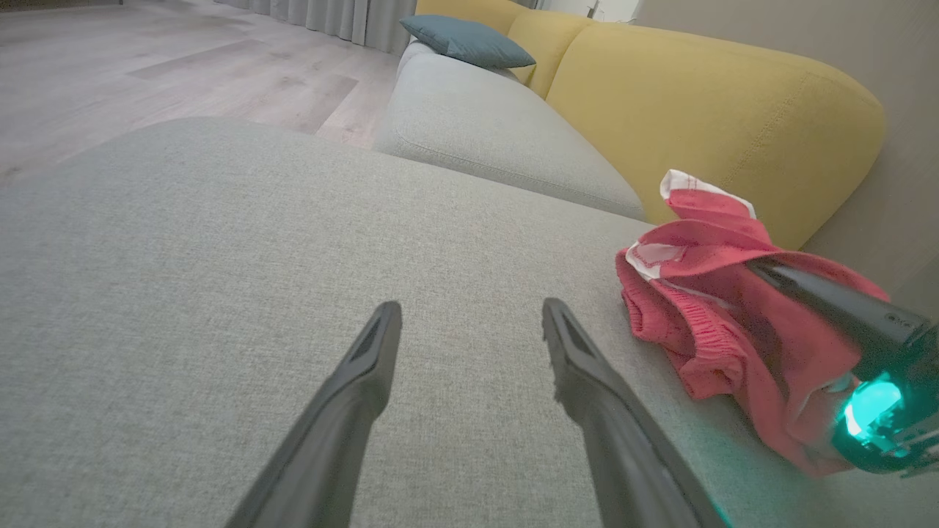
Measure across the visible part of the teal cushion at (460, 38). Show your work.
Physical span ≈ 67.3 cm
Opposite edges: (400, 19), (536, 63)
Apparent span = √((536 − 400)² + (63 − 19)²) = 143 px
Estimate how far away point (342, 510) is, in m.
0.06
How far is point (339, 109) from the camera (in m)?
1.63
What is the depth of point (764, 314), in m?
0.21
